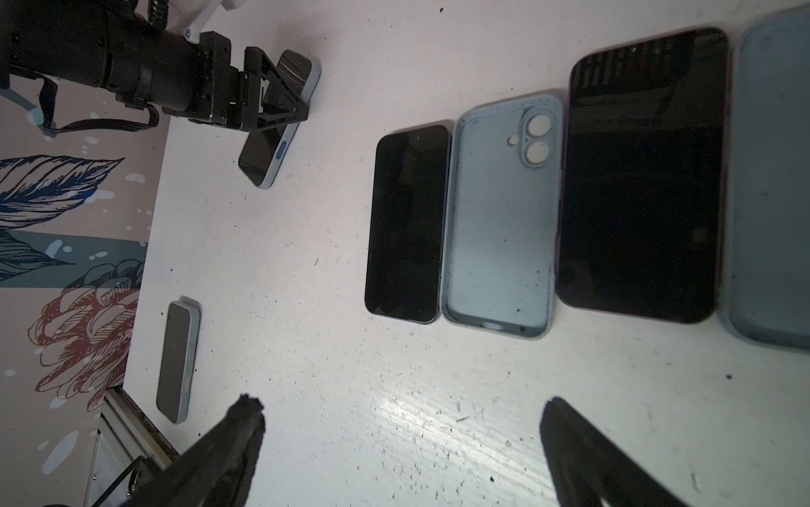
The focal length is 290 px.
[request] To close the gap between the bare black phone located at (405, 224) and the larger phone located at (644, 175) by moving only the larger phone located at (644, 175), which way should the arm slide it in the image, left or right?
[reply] left
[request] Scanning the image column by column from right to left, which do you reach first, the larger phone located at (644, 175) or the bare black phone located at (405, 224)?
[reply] the larger phone
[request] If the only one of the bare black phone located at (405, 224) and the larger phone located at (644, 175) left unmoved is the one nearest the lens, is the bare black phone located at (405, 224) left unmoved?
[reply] no
